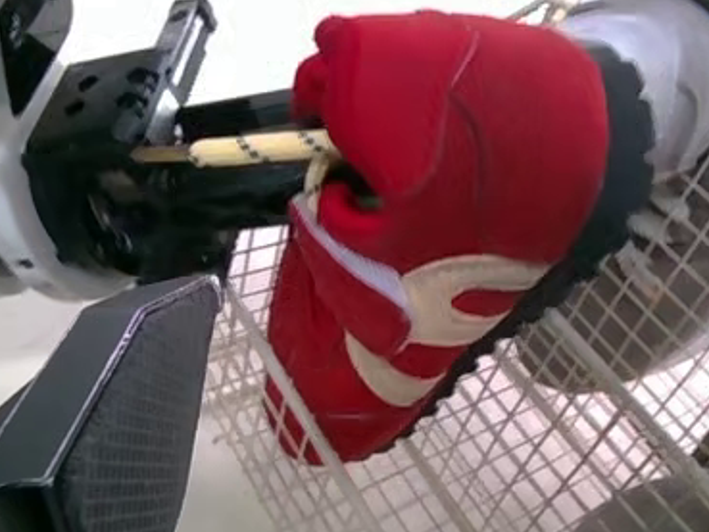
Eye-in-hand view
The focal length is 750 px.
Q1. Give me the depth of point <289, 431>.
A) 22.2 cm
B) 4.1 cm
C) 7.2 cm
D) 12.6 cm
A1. A

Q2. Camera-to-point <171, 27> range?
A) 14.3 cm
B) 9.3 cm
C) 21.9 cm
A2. C

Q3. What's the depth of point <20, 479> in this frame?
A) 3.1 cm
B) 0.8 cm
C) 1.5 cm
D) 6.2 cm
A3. D

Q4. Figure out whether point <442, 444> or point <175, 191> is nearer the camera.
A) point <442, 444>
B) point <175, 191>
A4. B

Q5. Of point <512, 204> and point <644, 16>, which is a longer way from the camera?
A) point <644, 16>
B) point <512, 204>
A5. A

